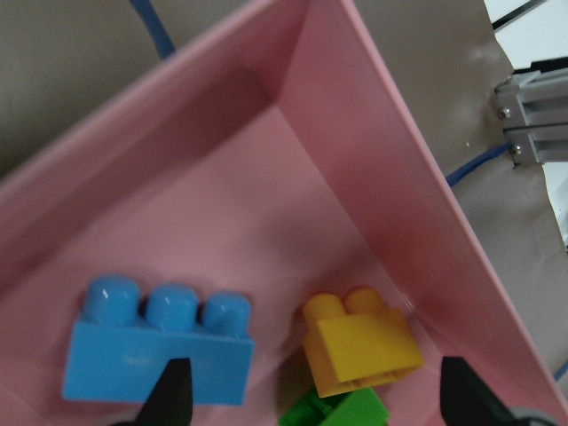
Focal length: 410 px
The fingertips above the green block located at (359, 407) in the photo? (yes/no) yes
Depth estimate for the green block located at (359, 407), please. around 275mm
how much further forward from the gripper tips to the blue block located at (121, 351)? around 51mm
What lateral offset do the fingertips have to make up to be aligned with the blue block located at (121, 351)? left 99mm
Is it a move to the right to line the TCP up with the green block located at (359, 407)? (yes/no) yes
